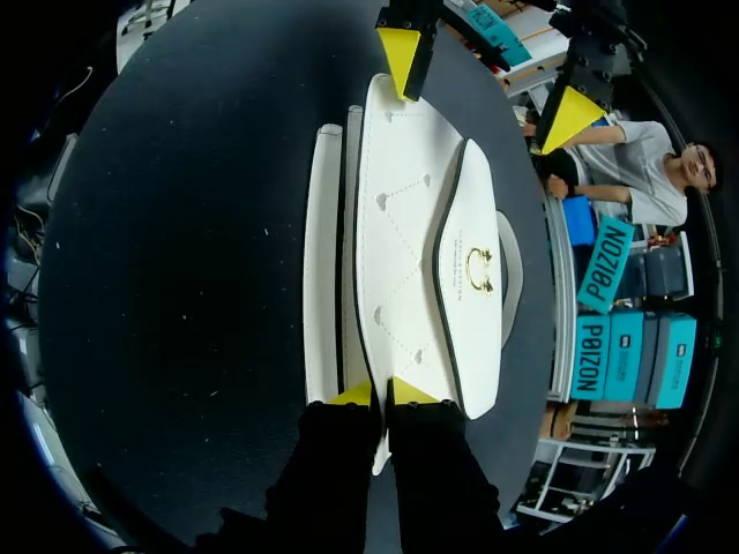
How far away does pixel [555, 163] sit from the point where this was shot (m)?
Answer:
0.669m
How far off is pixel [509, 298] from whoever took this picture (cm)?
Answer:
26.8cm
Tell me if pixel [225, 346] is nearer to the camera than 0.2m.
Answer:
Yes
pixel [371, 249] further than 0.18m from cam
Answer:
No
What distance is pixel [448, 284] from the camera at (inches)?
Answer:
5.2in
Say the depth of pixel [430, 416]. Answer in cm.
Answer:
7.4cm
